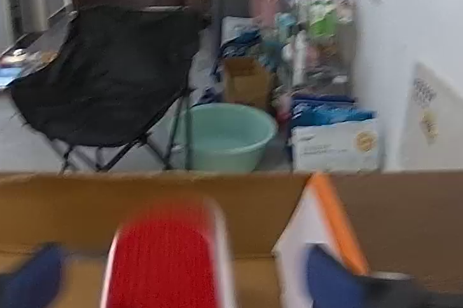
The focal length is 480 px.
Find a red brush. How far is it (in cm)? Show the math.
Pixel: (165, 303)
Edges: (101, 291), (234, 288)
Size in pixels = sqrt((234 - 101)^2 + (291 - 288)^2) = 133 px
Actual size: about 3.5 cm
Distance from the camera = focal length * actual size / size in pixels = 480 * 3.5 / 133 = 12.6 cm
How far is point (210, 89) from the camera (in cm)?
238.9
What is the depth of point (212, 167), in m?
1.734
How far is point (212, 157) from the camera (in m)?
1.710
